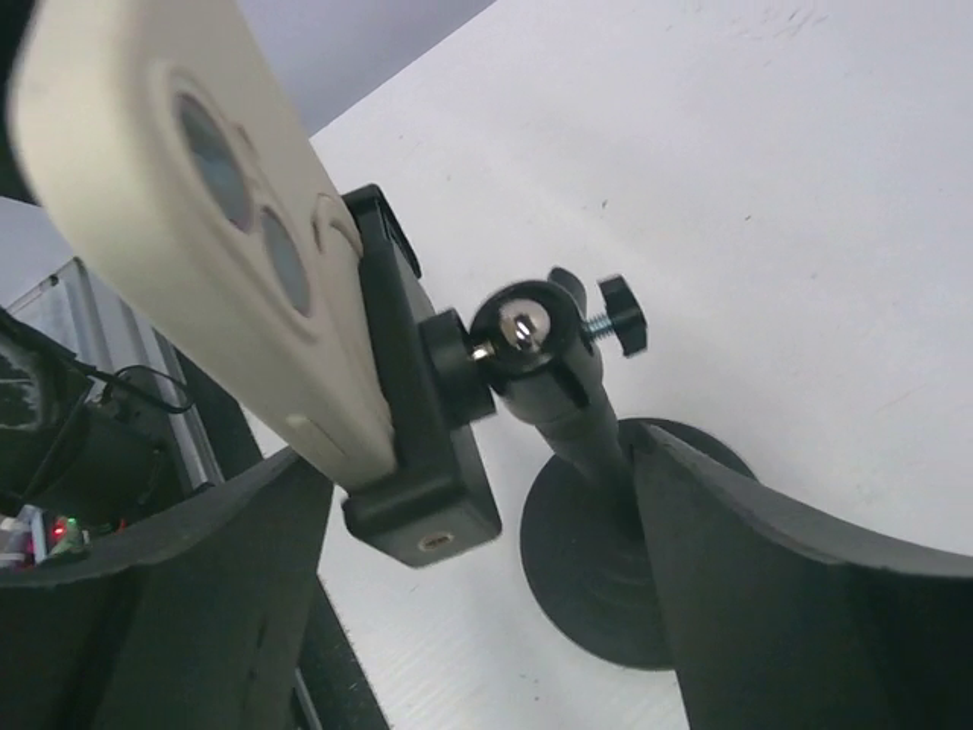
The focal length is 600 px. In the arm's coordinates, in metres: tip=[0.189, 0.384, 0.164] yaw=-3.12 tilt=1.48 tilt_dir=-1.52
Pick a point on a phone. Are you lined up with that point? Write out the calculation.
Phone: at (167, 158)
Spot straight below the gripper: (482, 443)
Offset right in the picture ≈ 0.001 m
Offset up in the picture ≈ -0.016 m (as if seen from straight overhead; perspective puts the point's pixel above the landing spot)
Picture right, in the arm's axes = (cos(yaw), sin(yaw)) = (cos(-3.12), sin(-3.12)) = (-1.000, -0.022)
Picture up, in the arm's axes = (-sin(yaw), cos(yaw)) = (0.022, -1.000)
Move = offset right * picture right + offset up * picture up = 0.001 * (-1.000, -0.022) + (-0.016) * (0.022, -1.000) = (-0.001, 0.016) m
New position = tip + move = (0.189, 0.384) + (-0.001, 0.016) = (0.188, 0.400) m
Length of the move = sqrt((-0.001)^2 + 0.016^2) = 0.016 m
Lined up (within 0.02 m)? 0.016 < 0.02, so yes
